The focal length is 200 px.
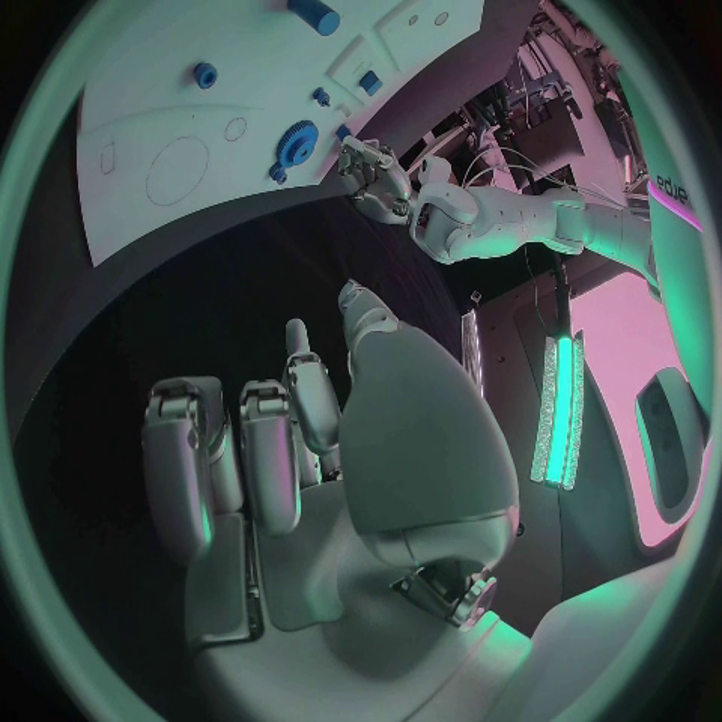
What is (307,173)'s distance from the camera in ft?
1.03

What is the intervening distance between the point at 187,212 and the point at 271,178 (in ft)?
0.44

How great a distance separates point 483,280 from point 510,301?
44.0 centimetres

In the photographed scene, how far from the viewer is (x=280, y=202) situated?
0.36 meters

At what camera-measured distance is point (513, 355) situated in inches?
67.93

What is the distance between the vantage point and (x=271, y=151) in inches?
7.70

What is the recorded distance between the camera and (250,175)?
20.8 centimetres

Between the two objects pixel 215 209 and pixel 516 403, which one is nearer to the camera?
pixel 215 209

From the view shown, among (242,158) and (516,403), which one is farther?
(516,403)

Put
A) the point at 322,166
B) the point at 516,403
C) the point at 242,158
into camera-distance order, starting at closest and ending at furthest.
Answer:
the point at 242,158 < the point at 322,166 < the point at 516,403

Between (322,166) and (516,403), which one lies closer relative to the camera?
(322,166)

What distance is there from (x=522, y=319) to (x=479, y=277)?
2.603 feet

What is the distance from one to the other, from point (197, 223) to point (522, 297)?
2.98 m

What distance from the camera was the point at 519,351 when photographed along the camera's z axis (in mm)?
1693

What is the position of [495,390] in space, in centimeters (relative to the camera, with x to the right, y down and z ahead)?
(137.2, 23.0, 169.6)

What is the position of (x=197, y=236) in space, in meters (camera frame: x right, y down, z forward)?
(-0.238, -0.150, 0.231)

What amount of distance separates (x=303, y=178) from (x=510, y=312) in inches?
105.09

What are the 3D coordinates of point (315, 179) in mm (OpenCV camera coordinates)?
(-83, -303, 356)

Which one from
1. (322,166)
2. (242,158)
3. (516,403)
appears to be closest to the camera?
(242,158)

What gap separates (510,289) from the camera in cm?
222.6

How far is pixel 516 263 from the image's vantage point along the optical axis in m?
2.04

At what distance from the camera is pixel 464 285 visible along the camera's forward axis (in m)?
2.52

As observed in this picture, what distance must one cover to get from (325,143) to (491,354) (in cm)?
233.5
